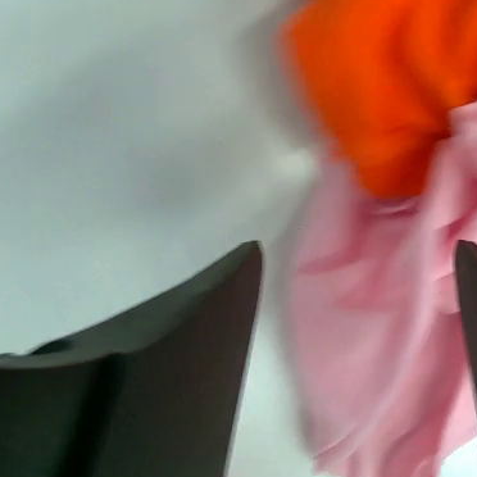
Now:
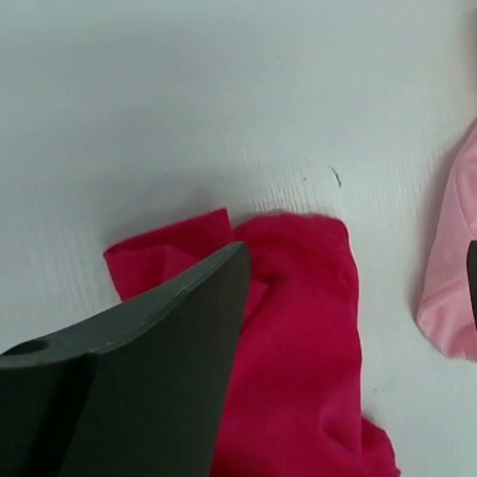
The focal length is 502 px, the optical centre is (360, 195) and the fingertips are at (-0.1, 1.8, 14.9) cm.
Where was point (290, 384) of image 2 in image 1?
out of view
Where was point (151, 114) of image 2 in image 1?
out of view
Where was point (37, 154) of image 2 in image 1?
out of view
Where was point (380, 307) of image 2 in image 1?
[259, 472]
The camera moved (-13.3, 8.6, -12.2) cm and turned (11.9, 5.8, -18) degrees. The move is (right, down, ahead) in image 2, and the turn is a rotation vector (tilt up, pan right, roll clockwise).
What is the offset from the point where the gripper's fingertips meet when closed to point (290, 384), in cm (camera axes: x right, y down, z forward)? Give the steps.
In image 1: out of view, so can't triangulate
Estimated depth ≈ 25.2 cm
Right of the camera = (x − centre x) × depth / focal length = (290 − 360) × 25.2 / 502 = -3.5 cm
Down from the camera = (y − centre y) × depth / focal length = (384 − 195) × 25.2 / 502 = 9.5 cm
Offset = (right, down, depth) − fingertips = (-3.5, 9.5, 25.2) − (-0.1, 1.8, 14.9) = (-3.4, 7.7, 10.3) cm
If I closed now, would that point be between the fingertips? no
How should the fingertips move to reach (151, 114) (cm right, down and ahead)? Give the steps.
In image 1: out of view, so can't triangulate
Estimated depth ≈ 27.3 cm
Right of the camera = (x − centre x) × depth / focal length = (151 − 360) × 27.3 / 502 = -11.4 cm
Down from the camera = (y − centre y) × depth / focal length = (114 − 195) × 27.3 / 502 = -4.4 cm
Offset = (right, down, depth) − fingertips = (-11.4, -4.4, 27.3) − (-0.1, 1.8, 14.9) = (-11.3, -6.2, 12.4) cm
If I closed now, would that point be between the fingertips? no
